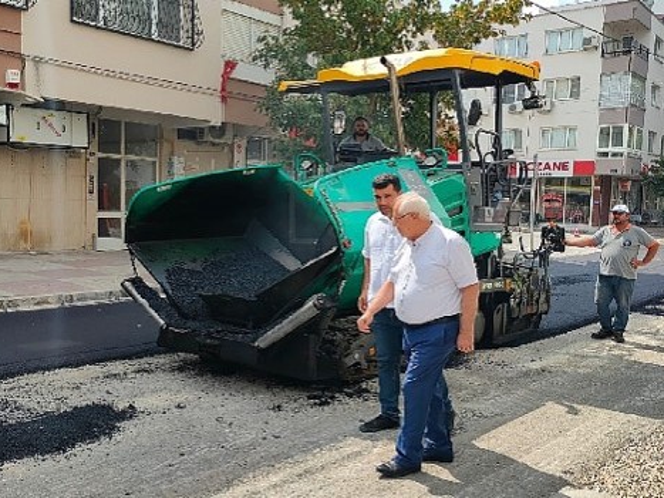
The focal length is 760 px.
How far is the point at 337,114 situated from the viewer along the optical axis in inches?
300

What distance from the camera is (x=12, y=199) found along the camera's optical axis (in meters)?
15.6

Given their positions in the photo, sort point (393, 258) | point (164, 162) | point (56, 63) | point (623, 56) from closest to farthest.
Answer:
point (393, 258), point (56, 63), point (164, 162), point (623, 56)

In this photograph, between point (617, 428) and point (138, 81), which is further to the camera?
point (138, 81)

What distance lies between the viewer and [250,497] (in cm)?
389

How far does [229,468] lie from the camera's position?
14.0ft

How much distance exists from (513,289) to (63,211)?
11.9 m

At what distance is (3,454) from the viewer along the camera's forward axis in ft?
14.3

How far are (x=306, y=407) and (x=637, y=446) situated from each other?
7.31ft

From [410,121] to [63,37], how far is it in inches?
400

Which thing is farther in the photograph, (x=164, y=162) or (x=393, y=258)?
(x=164, y=162)

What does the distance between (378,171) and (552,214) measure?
13.6 ft

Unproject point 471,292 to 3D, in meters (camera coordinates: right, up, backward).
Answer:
(0.75, -0.23, -4.15)

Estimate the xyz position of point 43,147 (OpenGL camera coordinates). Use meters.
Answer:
(-6.05, 2.13, -15.83)

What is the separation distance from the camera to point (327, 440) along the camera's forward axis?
4821 millimetres

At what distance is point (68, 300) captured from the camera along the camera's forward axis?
420 inches

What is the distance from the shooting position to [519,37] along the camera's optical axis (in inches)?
1676

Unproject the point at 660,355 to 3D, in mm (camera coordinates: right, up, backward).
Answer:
(3382, -1091, -7946)

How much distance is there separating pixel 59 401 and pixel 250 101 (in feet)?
48.8

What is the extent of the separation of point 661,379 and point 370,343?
9.35 feet

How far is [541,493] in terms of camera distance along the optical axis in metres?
4.11

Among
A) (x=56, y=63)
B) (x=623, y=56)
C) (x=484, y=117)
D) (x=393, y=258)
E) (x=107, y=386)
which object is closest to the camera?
(x=393, y=258)
